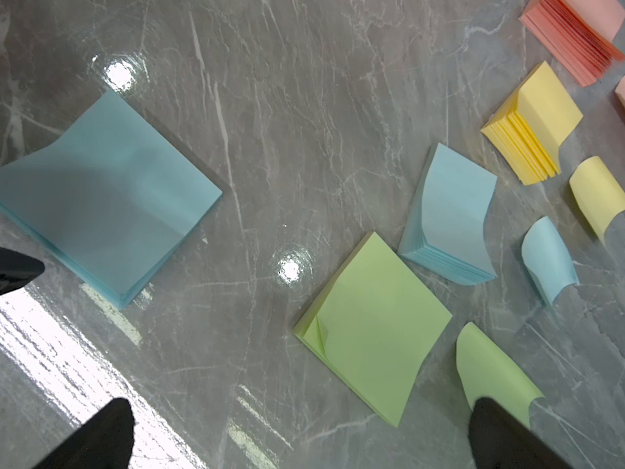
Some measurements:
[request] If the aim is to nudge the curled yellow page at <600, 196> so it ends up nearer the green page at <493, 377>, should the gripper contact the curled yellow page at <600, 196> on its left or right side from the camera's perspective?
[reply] Right.
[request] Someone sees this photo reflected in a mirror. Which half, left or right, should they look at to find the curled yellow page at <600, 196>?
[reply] Left.
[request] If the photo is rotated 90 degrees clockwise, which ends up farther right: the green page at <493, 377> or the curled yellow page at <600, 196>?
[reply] The curled yellow page.
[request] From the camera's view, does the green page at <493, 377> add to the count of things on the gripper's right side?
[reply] Yes.
